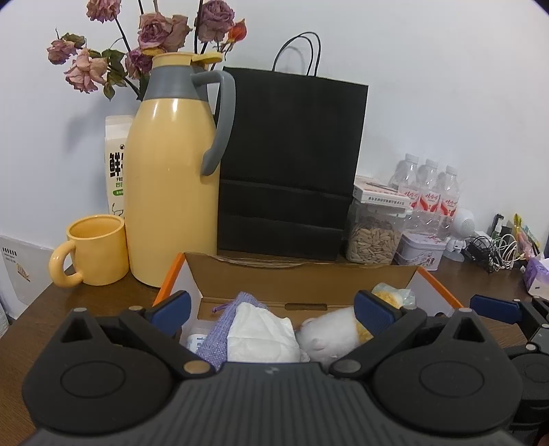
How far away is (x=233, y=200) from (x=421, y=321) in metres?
0.397

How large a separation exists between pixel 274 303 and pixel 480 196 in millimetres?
674

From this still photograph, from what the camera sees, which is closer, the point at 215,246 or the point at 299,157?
the point at 215,246

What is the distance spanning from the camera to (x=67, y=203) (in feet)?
1.814

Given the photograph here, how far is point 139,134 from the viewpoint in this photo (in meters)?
0.268

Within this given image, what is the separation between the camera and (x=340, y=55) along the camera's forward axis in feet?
1.460

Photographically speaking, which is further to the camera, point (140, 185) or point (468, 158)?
point (468, 158)

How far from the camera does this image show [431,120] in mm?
493

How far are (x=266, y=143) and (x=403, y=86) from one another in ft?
1.191

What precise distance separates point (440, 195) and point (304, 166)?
36.3 centimetres

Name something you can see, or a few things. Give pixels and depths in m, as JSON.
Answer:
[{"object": "black paper bag", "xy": [288, 164], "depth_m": 0.429}, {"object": "yellow mug", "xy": [94, 248], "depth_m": 0.284}, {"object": "open cardboard box", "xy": [301, 274], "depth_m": 0.317}, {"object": "seed jar", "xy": [374, 236], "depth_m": 0.456}, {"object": "tin", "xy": [422, 251], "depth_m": 0.462}, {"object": "purple cloth", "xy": [219, 336], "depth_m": 0.201}]

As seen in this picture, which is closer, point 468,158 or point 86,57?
point 86,57

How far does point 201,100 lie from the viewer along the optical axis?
28.6 centimetres

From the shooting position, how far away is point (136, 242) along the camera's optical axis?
0.312 metres

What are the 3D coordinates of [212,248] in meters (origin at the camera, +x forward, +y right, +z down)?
(0.367, -0.089, 0.028)

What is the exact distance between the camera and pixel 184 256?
0.288m

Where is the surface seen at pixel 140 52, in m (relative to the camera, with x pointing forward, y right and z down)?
(0.262, -0.188, -0.250)

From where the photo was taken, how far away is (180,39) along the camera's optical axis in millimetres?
279
